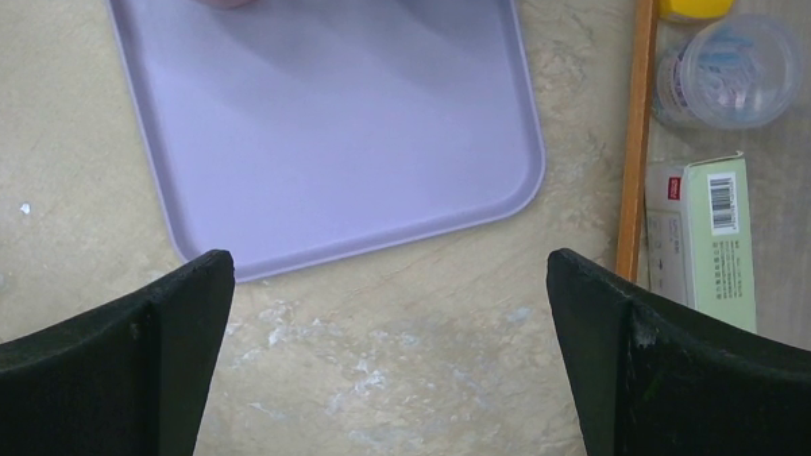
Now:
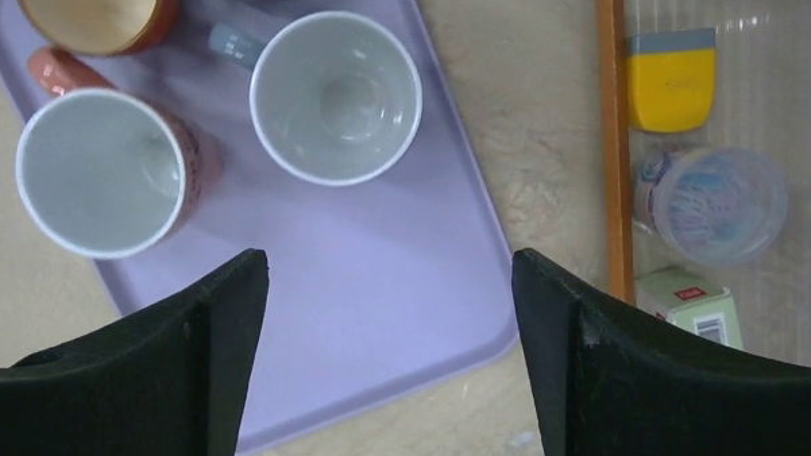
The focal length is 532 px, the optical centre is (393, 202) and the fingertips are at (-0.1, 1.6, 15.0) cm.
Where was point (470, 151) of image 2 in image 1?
[513, 6]
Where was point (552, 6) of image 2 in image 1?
out of view
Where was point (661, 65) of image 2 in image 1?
out of view
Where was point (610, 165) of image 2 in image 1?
[638, 45]
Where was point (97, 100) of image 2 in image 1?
out of view
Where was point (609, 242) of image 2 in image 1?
[627, 125]
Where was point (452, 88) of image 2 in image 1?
out of view
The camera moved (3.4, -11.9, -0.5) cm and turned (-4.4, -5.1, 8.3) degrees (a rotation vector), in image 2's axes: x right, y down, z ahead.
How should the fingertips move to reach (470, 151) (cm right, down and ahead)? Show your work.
Match in image 1: (513, 6)
Lens distortion: small
With the camera's turn undone = (513, 6) rotated by (4.4, 5.1, -8.3) degrees = (534, -67)
Parallax in y = -67 − 151 = -218 px
Pixels from centre = -67 − 202 = -269 px
Depth = (focal length × move down − pixels from centre × move ahead) / parallax = (532 × (-11.9) − (-269) × (-0.5)) / (-218) = (-6330.8 − 134.5) / (-218) = -6465.3 / (-218) = 29.7 cm
Right of the camera = (x − centre x) × depth / focal length = (470 − 393) × 29.7 / 532 = 4.3 cm
Down from the camera = (y − centre y) × depth / focal length = (151 − 202) × 29.7 / 532 = -2.8 cm
From the fingertips = (right, down, depth) − fingertips = (4.3, -2.8, 29.7) − (-0.1, 1.6, 15.0) = (4.4, -4.4, 14.7) cm
Between the fingers? no
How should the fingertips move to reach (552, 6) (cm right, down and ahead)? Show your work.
Match in image 1: out of view, so can't triangulate
Depth by eye ≈ 29.4 cm
Right of the camera ≈ 8.9 cm
Down from the camera ≈ -11.0 cm
From the fingertips = (right, down, depth) − fingertips = (8.9, -11.0, 29.4) − (-0.1, 1.6, 15.0) = (9.0, -12.6, 14.4) cm
Between the fingers? no
